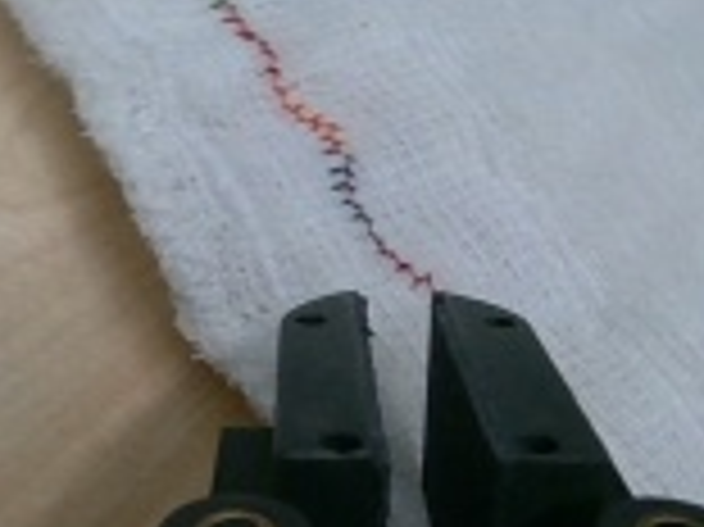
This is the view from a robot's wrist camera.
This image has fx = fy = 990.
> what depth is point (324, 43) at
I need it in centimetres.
13.5cm.
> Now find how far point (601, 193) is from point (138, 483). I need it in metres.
0.076m.
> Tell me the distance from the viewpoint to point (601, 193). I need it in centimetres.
14.0cm.
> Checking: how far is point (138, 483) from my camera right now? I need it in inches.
4.0in.
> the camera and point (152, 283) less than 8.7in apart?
Yep.
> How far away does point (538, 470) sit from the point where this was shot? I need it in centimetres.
7.3cm.
